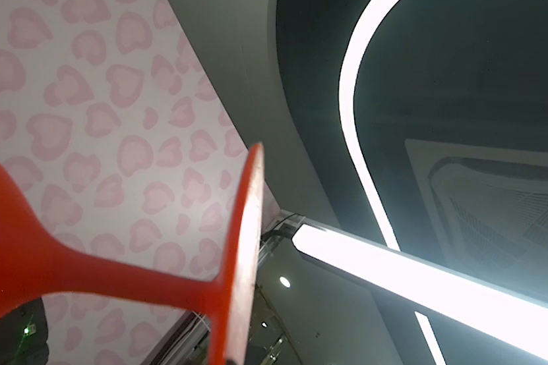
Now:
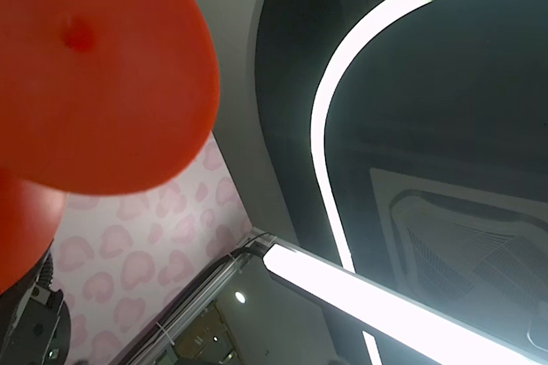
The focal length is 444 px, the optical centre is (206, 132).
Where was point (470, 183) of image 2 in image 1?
[512, 144]
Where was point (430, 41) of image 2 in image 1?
[457, 1]
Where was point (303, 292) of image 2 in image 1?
[335, 269]
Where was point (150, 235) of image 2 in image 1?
[177, 226]
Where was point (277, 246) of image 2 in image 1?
[305, 226]
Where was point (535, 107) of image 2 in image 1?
out of view
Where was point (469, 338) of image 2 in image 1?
[505, 302]
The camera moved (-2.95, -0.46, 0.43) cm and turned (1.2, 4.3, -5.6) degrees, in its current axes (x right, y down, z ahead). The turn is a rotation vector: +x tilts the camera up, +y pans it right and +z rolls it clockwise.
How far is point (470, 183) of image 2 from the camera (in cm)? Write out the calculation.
In image 1: (512, 144)
Lens distortion: small
Corrected for the turn = (512, 144) rotated by (-1.2, -4.3, 5.6) degrees = (463, 179)
Parallax in x = 463 - 470 = -7 px, too small to triangulate
Depth ≈ 204.3 cm
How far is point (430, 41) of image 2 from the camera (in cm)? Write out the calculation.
In image 1: (457, 1)
Lens distortion: small, but non-square pixels can throw off triangulation
Depth ≈ 205.3 cm
